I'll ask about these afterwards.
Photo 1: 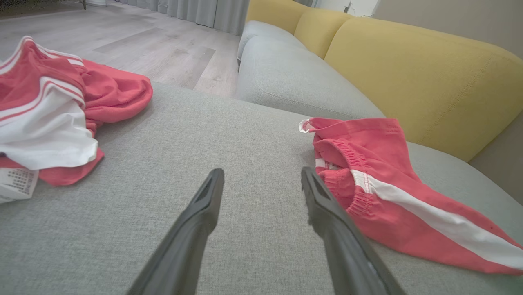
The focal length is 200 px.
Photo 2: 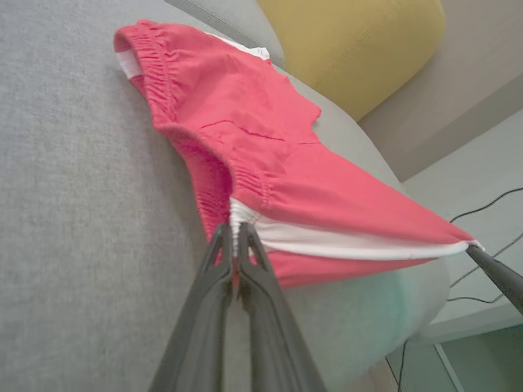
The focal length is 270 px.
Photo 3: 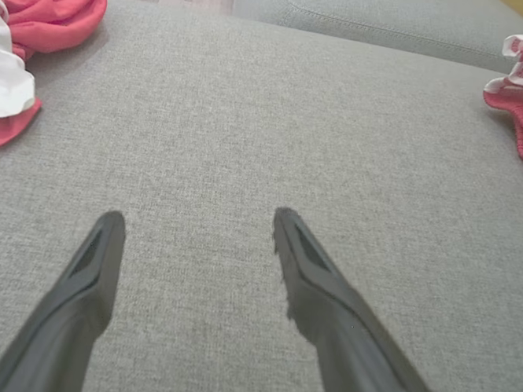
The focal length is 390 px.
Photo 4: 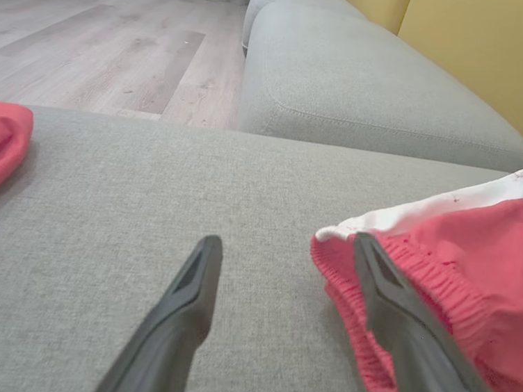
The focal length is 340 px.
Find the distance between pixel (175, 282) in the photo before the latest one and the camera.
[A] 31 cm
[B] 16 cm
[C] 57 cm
[B]
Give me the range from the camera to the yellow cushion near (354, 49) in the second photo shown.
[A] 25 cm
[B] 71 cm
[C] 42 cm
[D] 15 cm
[B]
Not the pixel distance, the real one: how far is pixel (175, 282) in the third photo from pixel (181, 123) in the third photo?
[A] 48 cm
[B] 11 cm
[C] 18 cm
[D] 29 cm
[B]
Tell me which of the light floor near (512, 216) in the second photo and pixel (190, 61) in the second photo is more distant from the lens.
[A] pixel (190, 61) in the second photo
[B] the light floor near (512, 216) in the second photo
[B]
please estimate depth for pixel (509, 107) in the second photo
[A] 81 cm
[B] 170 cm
[A]
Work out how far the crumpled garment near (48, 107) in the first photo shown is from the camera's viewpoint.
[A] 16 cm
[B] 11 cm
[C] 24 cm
[A]
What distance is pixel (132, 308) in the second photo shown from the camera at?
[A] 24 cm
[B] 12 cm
[B]
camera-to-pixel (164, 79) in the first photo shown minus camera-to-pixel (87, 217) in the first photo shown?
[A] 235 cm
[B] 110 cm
[B]
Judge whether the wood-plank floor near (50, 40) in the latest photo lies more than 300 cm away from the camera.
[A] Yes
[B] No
[B]
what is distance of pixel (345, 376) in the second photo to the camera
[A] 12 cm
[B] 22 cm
[B]
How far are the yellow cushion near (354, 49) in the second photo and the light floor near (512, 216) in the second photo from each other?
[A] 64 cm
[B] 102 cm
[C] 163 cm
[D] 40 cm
[A]
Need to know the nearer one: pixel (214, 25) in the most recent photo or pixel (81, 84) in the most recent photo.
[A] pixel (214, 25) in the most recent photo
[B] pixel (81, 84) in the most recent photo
[B]
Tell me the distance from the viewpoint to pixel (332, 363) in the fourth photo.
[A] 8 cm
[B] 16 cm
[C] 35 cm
[B]
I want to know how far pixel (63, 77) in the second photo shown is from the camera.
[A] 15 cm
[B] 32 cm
[A]
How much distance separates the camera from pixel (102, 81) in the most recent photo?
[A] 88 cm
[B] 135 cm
[B]
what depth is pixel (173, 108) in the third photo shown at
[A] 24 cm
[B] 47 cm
[A]
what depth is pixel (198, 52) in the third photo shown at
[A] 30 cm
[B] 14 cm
[A]
